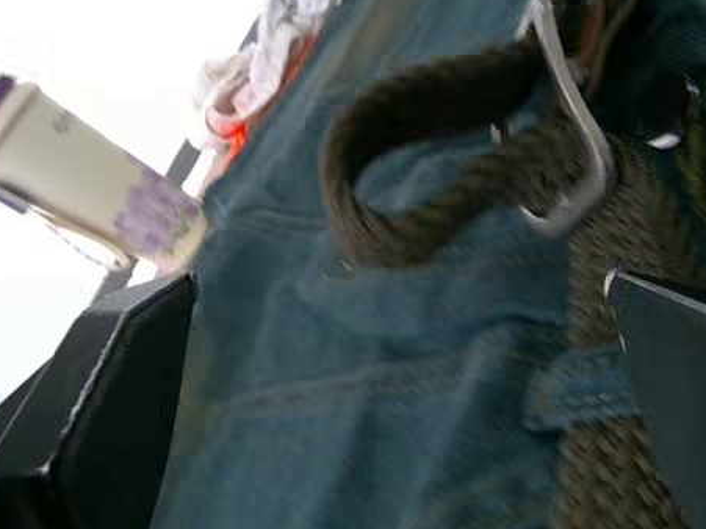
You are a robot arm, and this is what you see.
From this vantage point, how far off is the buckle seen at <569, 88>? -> About 10.1 centimetres.
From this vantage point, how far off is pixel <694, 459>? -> About 7.4 centimetres.
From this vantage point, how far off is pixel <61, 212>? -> About 45.8 centimetres.
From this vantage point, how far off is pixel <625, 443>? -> About 8.7 centimetres.
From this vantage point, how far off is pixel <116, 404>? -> About 6.6 centimetres.
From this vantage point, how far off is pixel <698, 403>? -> About 7.3 centimetres.
